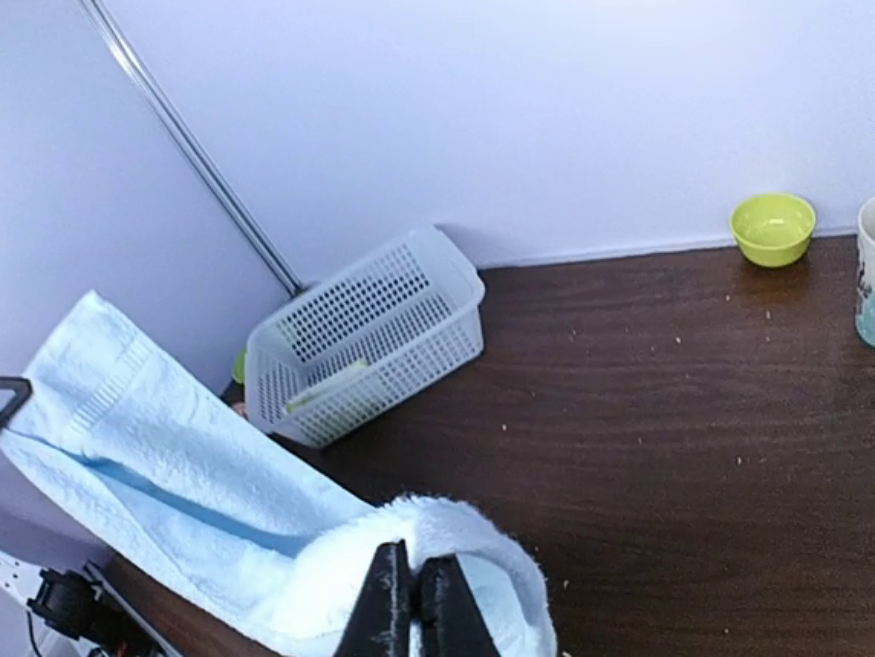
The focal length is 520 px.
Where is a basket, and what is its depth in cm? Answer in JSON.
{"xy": [375, 334], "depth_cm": 82.4}
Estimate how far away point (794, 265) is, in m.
0.512
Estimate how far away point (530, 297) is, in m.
0.722
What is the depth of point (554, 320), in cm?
66.3
